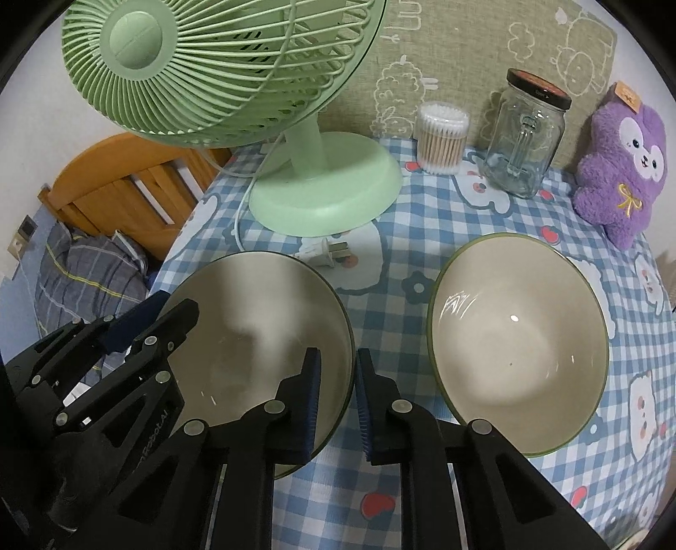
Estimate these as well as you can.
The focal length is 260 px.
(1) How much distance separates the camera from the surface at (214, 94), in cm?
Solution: 9.1 cm
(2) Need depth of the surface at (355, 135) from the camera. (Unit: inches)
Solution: 11.0 in
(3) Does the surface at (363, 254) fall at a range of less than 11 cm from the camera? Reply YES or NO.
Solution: NO
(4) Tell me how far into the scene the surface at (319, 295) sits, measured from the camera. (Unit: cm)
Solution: 13.7 cm
